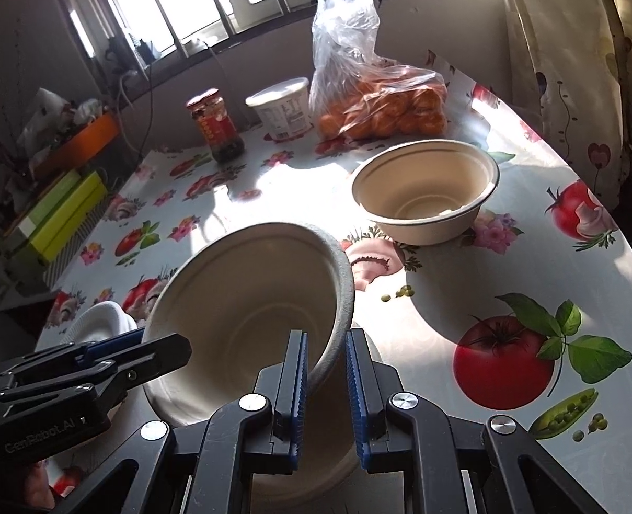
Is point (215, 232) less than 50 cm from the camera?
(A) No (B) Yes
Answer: B
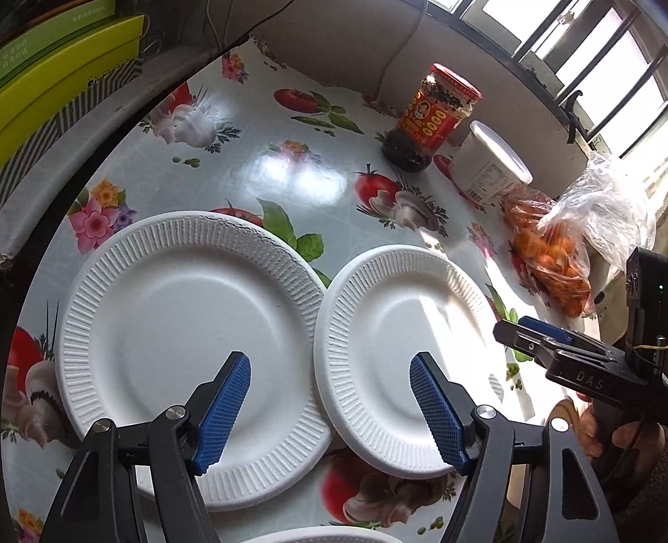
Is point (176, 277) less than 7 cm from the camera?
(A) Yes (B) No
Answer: B
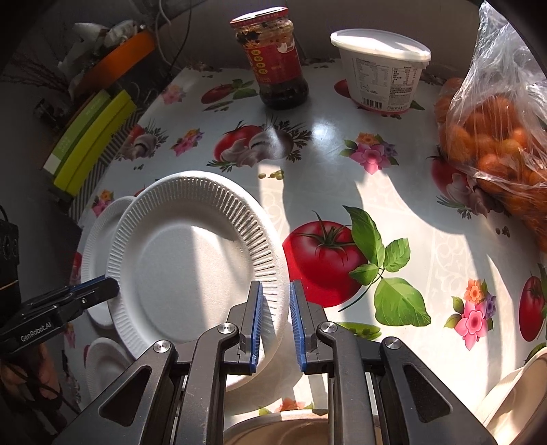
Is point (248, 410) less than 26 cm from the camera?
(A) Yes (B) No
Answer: A
